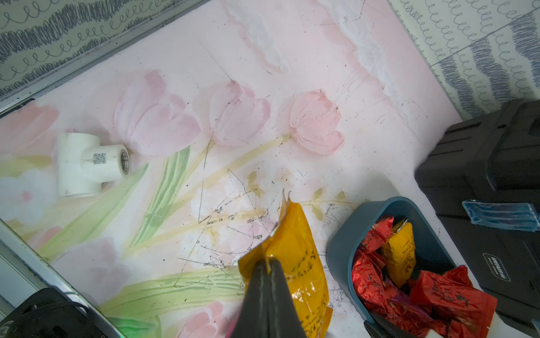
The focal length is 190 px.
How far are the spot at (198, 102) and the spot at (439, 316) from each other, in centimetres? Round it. about 45 centimeters
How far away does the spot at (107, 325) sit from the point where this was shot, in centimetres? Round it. about 21 centimeters
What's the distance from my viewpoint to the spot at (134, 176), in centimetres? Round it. about 24 centimeters
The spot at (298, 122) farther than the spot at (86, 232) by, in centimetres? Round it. about 10 centimeters
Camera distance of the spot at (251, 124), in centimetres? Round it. about 29 centimeters
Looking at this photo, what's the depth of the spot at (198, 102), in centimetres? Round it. about 27 centimeters
